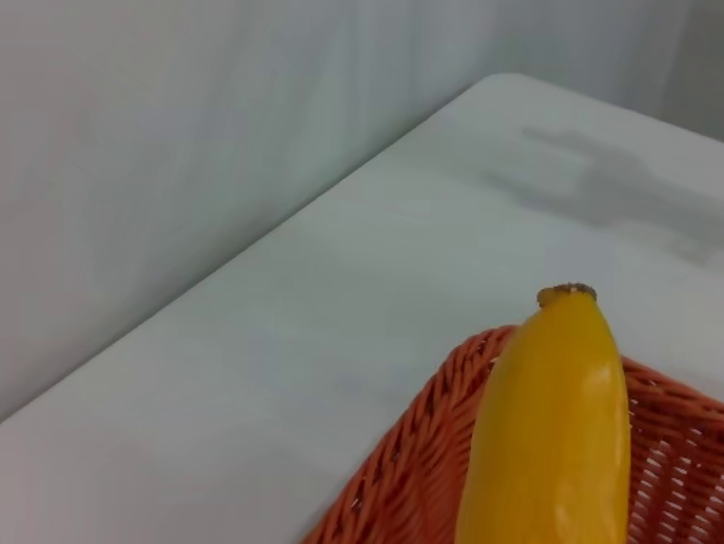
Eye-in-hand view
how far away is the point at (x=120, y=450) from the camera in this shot 0.410 m
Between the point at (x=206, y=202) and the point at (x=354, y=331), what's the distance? 0.111 m
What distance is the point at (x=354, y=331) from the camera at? 0.476 m
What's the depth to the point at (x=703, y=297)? 0.514 m
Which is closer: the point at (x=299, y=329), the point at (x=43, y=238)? the point at (x=43, y=238)
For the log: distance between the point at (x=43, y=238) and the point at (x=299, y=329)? 0.143 m
